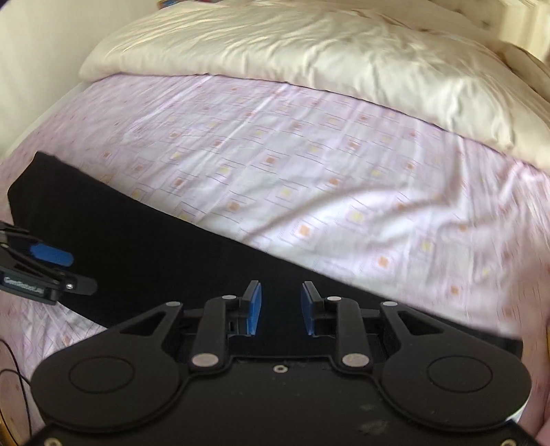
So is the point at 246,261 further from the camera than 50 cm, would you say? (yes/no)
No
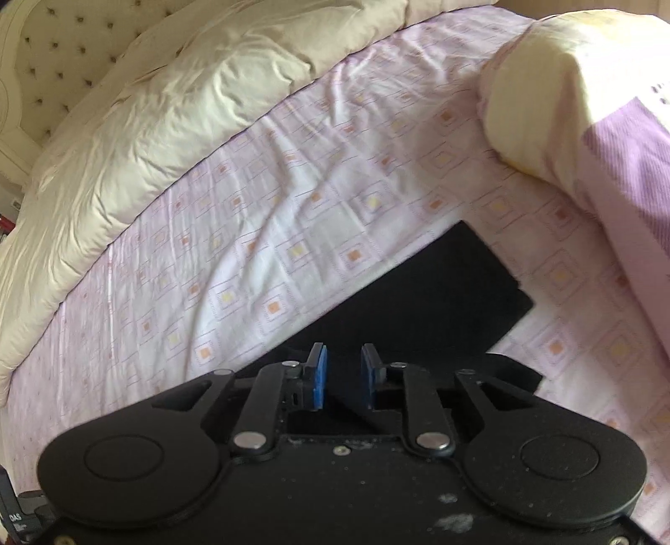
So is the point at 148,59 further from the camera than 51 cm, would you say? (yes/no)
Yes
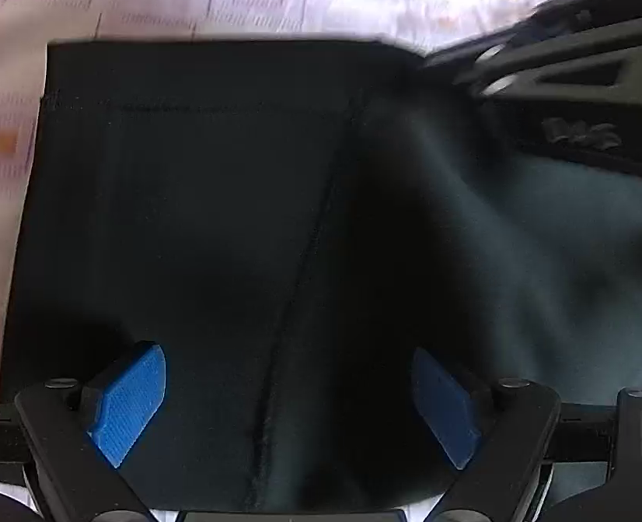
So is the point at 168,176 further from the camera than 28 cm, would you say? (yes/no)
No
